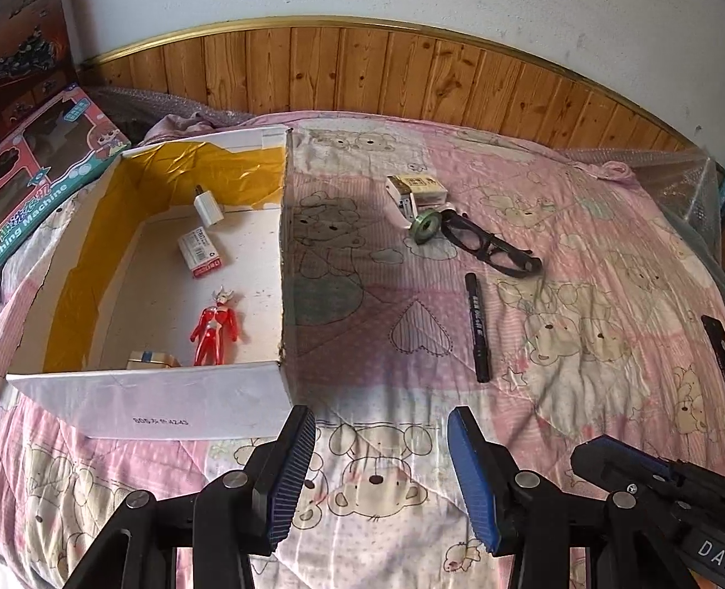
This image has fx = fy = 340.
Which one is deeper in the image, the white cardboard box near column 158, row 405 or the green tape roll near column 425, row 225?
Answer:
green tape roll
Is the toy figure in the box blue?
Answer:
No, it's red and silver.
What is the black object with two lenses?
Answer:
It is a pair of glasses.
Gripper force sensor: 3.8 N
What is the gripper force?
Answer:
3.8 N
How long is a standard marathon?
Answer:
About 42.2 kilometres.
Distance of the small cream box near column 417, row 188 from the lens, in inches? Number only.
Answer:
18.4
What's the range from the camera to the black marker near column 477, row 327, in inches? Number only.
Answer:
13.3
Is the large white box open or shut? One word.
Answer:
Open
